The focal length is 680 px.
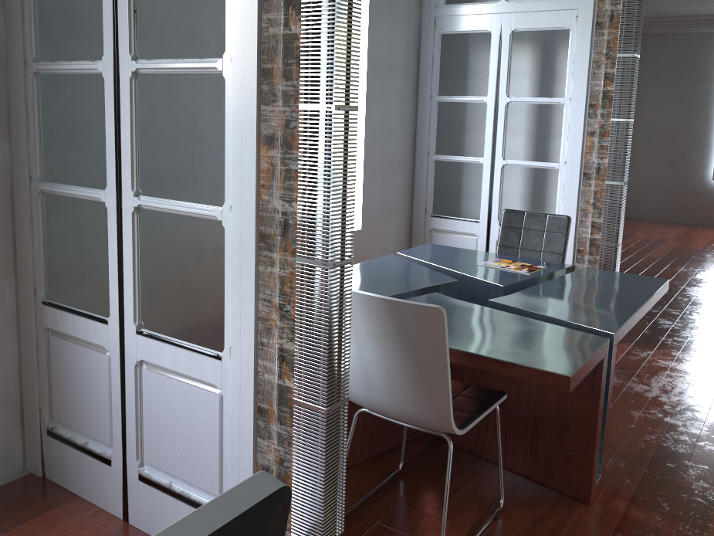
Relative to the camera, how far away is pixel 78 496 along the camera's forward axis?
267cm

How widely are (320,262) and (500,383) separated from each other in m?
1.45

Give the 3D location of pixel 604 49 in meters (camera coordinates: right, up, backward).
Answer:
(1.56, 1.38, -4.22)

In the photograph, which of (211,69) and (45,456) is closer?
(211,69)

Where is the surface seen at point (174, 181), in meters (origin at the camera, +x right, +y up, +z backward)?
(-0.57, 0.27, -2.12)

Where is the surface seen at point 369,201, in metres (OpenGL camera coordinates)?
(0.09, 0.46, -4.71)

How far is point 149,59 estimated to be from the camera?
2.10m

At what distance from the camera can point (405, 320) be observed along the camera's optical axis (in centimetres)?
210

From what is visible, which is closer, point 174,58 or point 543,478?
point 174,58

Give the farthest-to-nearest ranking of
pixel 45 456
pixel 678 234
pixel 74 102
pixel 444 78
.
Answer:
pixel 678 234 > pixel 444 78 > pixel 45 456 > pixel 74 102

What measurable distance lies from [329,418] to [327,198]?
1.94ft

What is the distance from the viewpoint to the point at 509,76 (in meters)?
4.62

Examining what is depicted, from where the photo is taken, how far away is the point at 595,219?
4.45 m

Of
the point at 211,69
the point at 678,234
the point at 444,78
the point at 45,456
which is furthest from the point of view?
the point at 678,234

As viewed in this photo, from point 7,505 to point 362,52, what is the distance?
3228mm

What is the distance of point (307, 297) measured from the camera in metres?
1.82

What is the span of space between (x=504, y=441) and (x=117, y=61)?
2128 mm

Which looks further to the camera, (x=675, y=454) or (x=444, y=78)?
(x=444, y=78)

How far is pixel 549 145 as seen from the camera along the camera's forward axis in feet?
16.1

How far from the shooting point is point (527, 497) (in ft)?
9.05

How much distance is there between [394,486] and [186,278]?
127cm

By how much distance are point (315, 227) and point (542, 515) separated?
1.57m

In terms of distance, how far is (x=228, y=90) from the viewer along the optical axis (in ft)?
6.28
